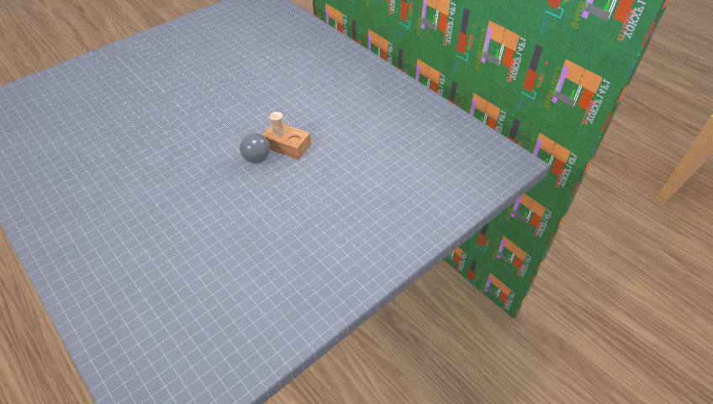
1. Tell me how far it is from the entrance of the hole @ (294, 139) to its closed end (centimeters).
approx. 0.4 cm
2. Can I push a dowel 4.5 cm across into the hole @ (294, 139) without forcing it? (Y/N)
N
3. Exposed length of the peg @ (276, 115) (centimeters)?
approx. 4.2 cm
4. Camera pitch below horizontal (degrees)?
approx. 49°
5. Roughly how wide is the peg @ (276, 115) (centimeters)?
approx. 2.4 cm
